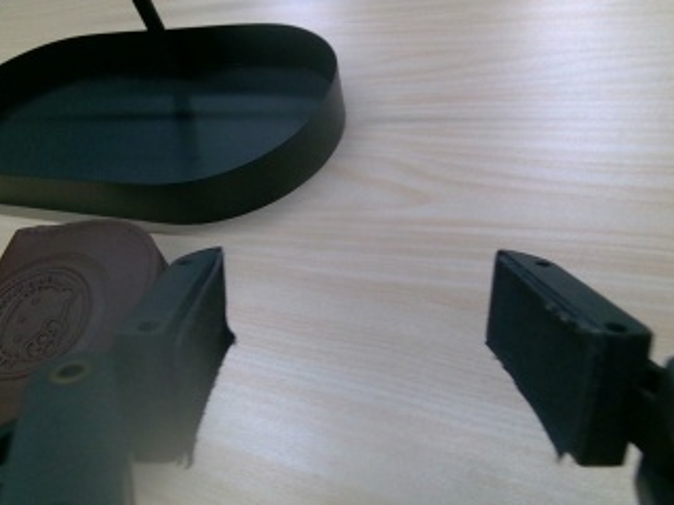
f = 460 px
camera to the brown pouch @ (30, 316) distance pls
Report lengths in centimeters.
In this image, the depth of the brown pouch @ (30, 316) is roughly 17.5 cm.

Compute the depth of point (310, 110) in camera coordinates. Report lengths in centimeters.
From the lens, point (310, 110) is about 28.0 cm away.

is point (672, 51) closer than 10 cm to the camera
No.

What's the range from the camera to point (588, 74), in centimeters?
Along the camera's viewing axis, point (588, 74) is 26.0 cm out.

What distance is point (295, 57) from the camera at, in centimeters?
Point (295, 57) sits 30.8 cm from the camera.

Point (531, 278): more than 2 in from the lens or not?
Yes.

